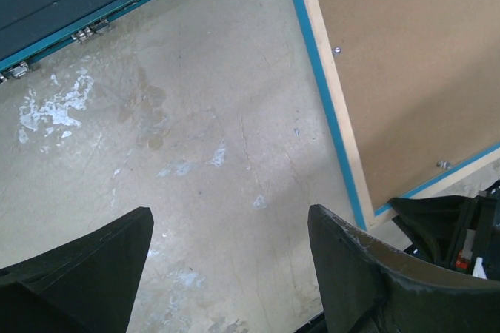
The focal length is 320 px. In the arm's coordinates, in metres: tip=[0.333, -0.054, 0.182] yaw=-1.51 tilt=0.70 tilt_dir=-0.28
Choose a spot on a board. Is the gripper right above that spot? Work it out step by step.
Board: pixel (432, 49)
Where the gripper would land: (189, 154)
Error right in the image ≈ 0.280 m
Error up in the image ≈ 0.113 m
Image right, in the arm's axes = (cos(yaw), sin(yaw)) = (cos(-1.51), sin(-1.51)) = (0.061, -0.998)
Image up, in the arm's axes = (-sin(yaw), cos(yaw)) = (0.998, 0.061)
Move = error right × image right + error up × image up = 0.280 × (0.061, -0.998) + 0.113 × (0.998, 0.061) = (0.130, -0.273) m
New position = tip + move = (0.333, -0.054) + (0.130, -0.273) = (0.463, -0.327) m
Length of the move = √(0.130² + (-0.273)²) = 0.302 m
Lined up (within 0.02 m)? 0.302 ≥ 0.02, so no
